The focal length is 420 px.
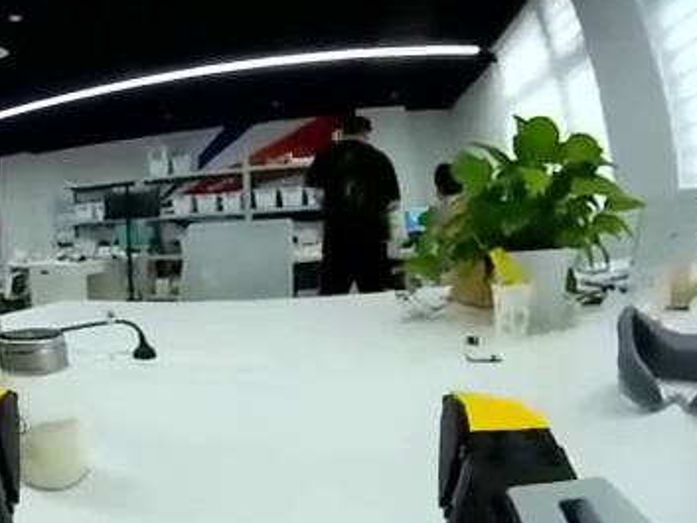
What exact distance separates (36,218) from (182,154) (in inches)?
85.46

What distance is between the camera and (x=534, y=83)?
3.223 meters

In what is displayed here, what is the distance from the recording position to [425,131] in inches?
212.03

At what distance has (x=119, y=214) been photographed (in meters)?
3.583

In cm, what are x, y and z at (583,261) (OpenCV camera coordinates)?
(43.6, 1.4, 67.8)

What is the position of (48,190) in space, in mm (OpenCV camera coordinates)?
(-3818, -859, 4302)

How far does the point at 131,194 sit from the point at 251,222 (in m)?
2.714

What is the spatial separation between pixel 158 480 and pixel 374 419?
0.214 m

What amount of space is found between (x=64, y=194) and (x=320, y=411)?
5410mm

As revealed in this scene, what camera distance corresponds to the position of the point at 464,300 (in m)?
0.961

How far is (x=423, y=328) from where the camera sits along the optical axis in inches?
30.54

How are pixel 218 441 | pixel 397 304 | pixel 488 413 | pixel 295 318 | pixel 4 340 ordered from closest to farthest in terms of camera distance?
pixel 488 413 < pixel 4 340 < pixel 218 441 < pixel 295 318 < pixel 397 304

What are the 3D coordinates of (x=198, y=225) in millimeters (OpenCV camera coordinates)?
(-608, -142, 1616)

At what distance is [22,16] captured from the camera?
189.0cm

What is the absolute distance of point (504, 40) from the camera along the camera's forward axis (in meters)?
3.547

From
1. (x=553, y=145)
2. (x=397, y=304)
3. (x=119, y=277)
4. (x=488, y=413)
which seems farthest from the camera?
(x=119, y=277)

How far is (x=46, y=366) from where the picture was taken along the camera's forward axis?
228mm

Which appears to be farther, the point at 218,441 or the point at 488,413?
the point at 218,441

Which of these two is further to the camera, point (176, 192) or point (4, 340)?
point (176, 192)

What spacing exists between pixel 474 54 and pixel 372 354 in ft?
13.968

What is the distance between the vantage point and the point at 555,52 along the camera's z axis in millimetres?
2731

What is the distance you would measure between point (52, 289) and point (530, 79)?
4630mm
